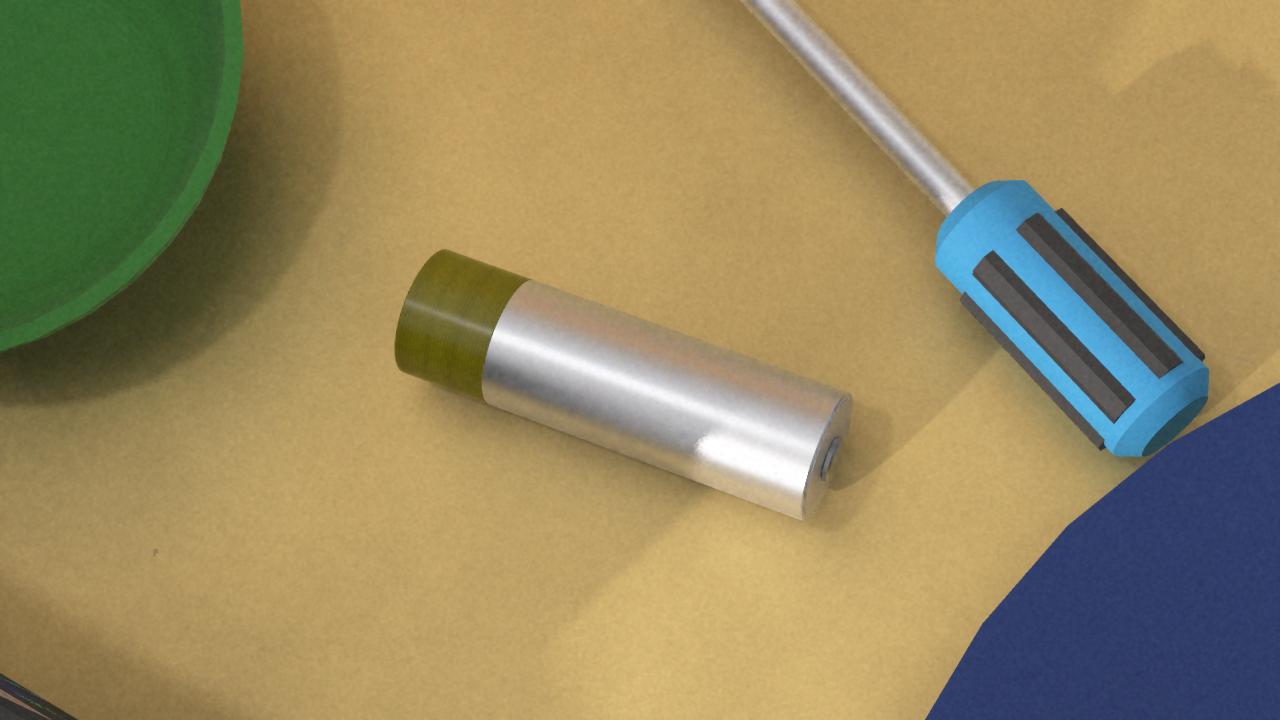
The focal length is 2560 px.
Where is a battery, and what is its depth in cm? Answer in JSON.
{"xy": [624, 383], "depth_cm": 39.1}
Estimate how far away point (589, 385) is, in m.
0.392
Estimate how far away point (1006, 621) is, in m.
0.366
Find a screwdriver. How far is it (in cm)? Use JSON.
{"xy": [1027, 272], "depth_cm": 38.7}
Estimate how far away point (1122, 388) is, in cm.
37.9
